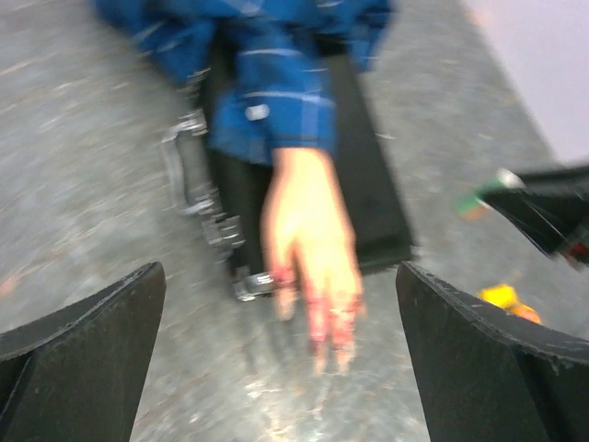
For this image, determine the depth of point <68, 33>. A rough figure will do. Write numbers in words.
Answer: Forty-three centimetres
Report the depth value at point <584, 90>. A rough figure will do. Write numbers in words.
Answer: Sixty-nine centimetres
distance from camera to point <267, 264>? A rough figure will do. Write numbers in words.
Answer: Thirty-five centimetres
